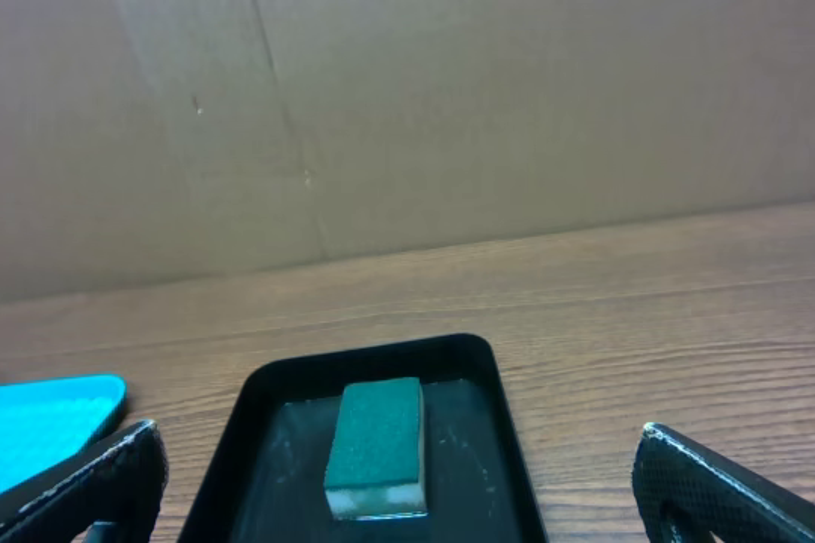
**Question:** Please find the distance between the green sponge at (376, 466) and the gripper's fingertips. Give it in centimeters.
**Answer:** about 20.8 cm

**Question:** In the gripper's camera frame: up or down to point at the tray at (258, 504)?
**Answer:** down

**Question:** What's the horizontal offset of the tray at (258, 504) from the tool tip in this view? Give it in centimeters.
**Answer:** left by 9.0 cm

**Question:** After a 8 cm push forward along its pointing axis, is the end effector still shy of the tray at (258, 504)?
**Answer:** yes

